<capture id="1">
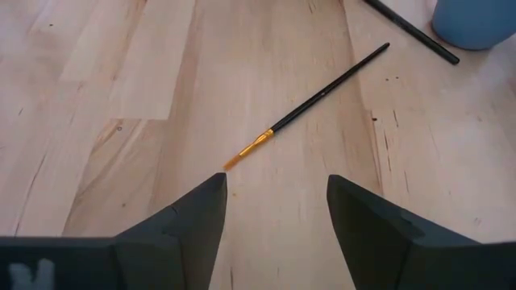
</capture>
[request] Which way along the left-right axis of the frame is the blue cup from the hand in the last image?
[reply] Right
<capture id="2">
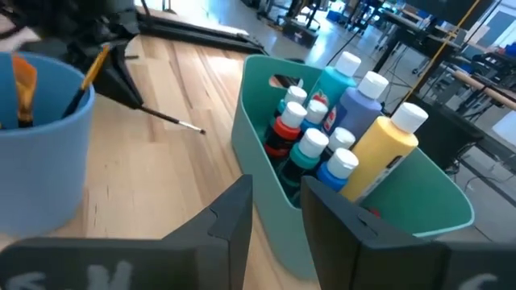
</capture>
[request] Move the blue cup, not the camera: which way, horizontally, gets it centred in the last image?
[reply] Right
